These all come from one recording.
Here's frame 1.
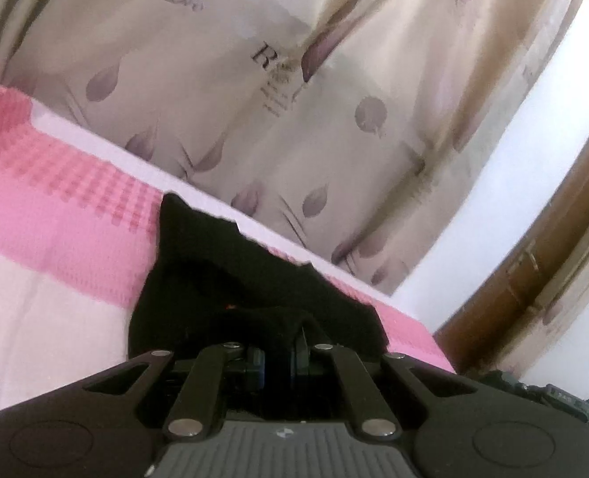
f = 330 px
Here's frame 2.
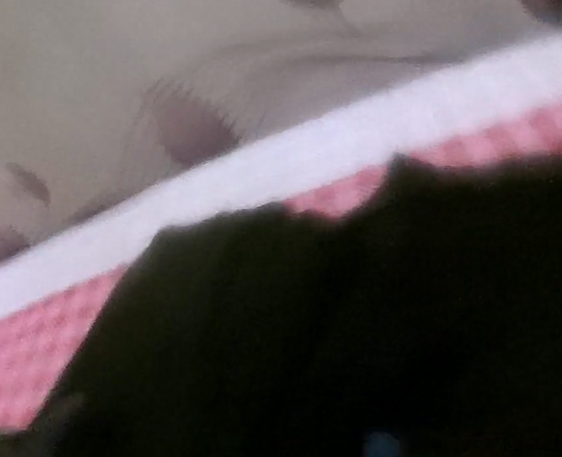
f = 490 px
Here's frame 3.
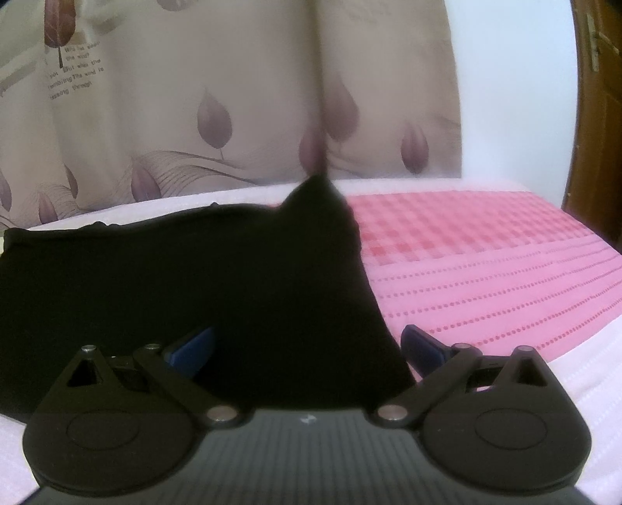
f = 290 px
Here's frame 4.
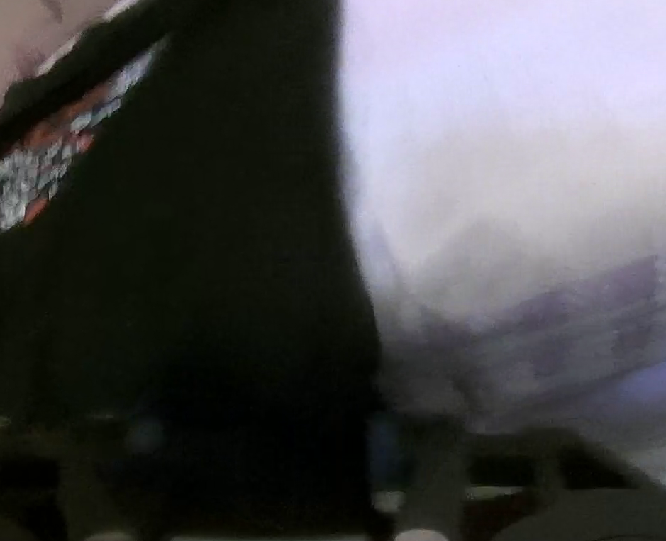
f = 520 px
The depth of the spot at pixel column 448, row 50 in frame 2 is 12.2 inches.
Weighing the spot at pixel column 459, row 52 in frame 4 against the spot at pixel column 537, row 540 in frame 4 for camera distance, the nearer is the spot at pixel column 537, row 540 in frame 4.
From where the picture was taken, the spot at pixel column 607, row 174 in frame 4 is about 4.6 inches away.
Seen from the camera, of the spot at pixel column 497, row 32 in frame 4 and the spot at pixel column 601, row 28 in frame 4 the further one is the spot at pixel column 497, row 32 in frame 4.
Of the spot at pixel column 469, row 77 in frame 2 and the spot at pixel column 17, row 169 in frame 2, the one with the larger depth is the spot at pixel column 17, row 169 in frame 2.
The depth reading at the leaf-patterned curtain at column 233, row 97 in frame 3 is 14.2 inches.
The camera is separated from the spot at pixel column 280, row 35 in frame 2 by 12.5 inches.
